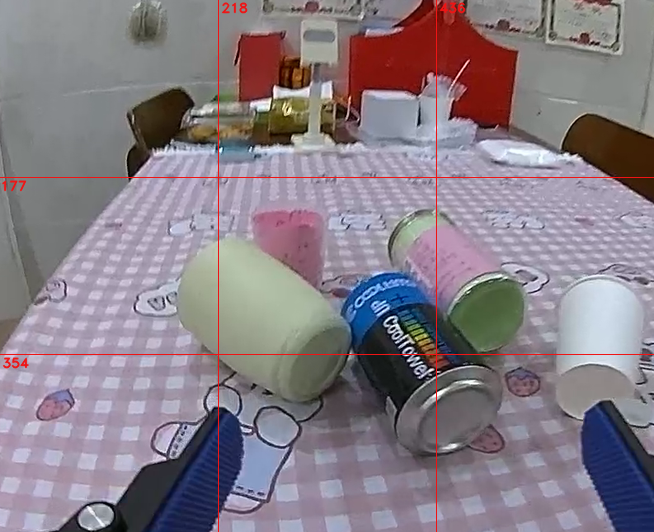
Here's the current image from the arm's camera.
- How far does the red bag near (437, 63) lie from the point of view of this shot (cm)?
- 113 centimeters
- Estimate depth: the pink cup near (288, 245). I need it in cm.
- 41 centimeters
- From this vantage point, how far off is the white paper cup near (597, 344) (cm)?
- 28 centimeters
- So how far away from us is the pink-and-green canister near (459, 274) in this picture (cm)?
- 35 centimeters
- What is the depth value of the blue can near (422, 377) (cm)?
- 25 centimeters
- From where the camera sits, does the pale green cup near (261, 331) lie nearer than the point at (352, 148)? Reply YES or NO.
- YES
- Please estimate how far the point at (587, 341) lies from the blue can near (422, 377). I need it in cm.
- 12 centimeters
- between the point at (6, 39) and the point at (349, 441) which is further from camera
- the point at (6, 39)
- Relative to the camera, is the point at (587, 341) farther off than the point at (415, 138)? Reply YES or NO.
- NO
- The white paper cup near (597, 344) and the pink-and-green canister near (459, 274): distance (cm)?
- 11 centimeters
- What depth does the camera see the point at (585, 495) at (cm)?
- 24 centimeters
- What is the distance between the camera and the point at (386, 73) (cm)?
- 115 centimeters
